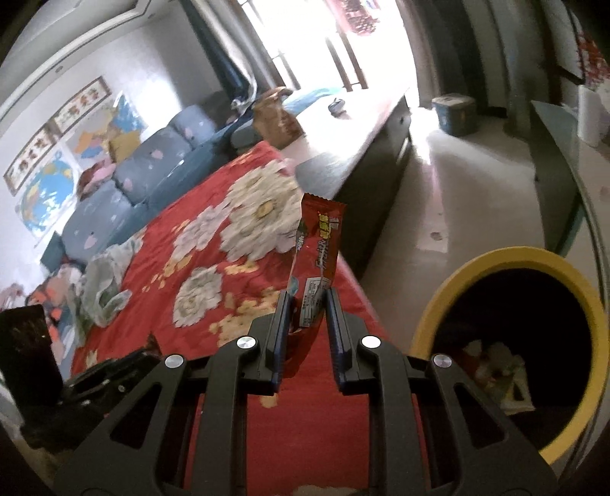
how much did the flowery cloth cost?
i can't tell what it cost from a photo.

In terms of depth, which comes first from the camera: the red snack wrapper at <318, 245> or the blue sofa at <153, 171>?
the red snack wrapper

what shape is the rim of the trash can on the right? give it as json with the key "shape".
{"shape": "round"}

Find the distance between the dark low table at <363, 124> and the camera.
87.9cm

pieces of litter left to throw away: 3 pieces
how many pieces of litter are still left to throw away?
3 pieces

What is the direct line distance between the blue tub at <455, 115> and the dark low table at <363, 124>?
88.1cm

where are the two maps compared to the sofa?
the maps are on the wall above the sofa.

